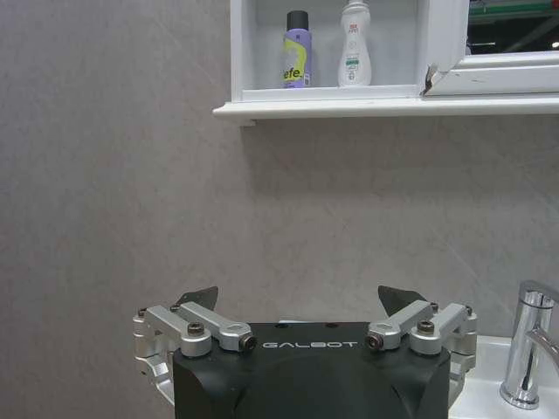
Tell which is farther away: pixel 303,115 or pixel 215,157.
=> pixel 215,157
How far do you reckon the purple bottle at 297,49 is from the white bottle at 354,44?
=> approx. 8.7 centimeters
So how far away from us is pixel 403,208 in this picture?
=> approx. 58.7 centimeters
